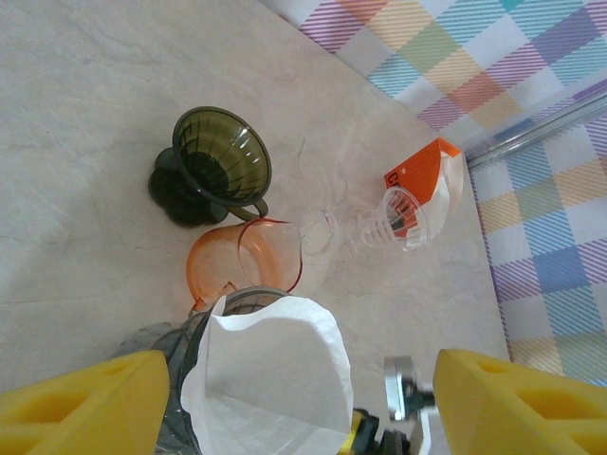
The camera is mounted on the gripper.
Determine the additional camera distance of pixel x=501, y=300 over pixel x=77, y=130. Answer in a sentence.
The offset in depth of pixel x=501, y=300 relative to pixel x=77, y=130 is 19.9 in.
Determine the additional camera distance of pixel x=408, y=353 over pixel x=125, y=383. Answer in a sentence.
The offset in depth of pixel x=408, y=353 relative to pixel x=125, y=383 is 19.2 in.
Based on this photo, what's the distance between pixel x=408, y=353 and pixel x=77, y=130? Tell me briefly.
Straight-line distance, pixel x=408, y=353 to pixel x=77, y=130: 20.3 in.
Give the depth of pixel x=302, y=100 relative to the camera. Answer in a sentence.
The distance between the camera and pixel x=302, y=100 comes out to 23.7 in.
